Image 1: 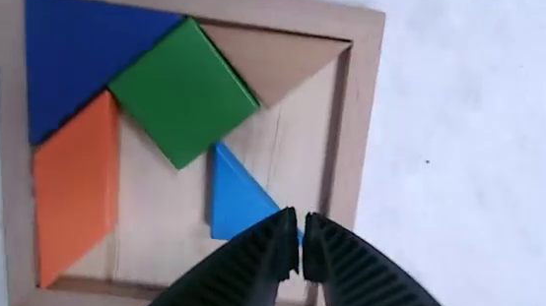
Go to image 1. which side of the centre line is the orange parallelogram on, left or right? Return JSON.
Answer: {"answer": "left"}
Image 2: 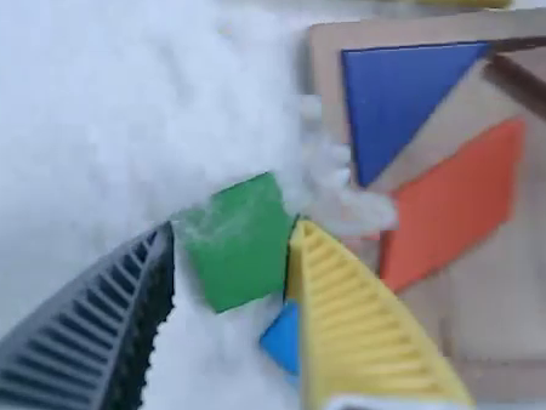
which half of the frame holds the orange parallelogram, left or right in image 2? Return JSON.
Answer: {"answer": "right"}
